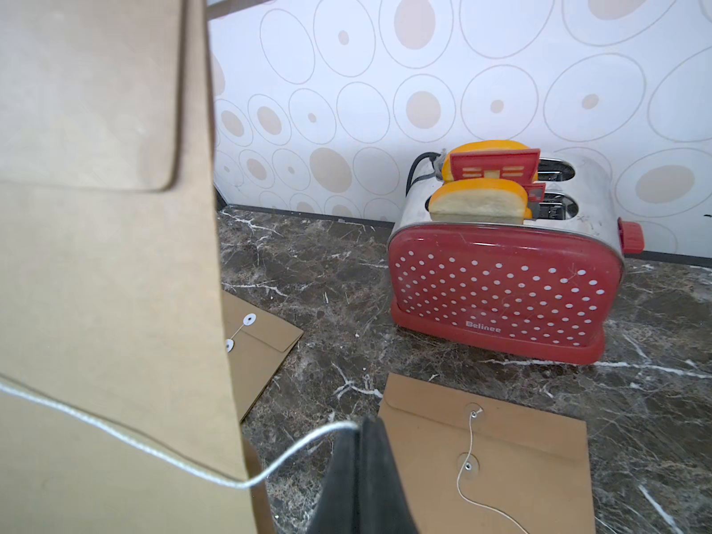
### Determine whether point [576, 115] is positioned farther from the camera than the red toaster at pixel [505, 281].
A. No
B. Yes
B

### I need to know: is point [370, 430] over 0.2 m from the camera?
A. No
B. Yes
A

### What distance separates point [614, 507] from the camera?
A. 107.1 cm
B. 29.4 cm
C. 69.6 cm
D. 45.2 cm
B

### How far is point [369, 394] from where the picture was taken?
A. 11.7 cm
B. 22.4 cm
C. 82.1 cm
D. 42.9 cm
D

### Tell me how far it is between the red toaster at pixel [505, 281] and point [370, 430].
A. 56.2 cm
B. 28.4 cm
B

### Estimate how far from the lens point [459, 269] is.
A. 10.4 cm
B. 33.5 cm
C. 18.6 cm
B

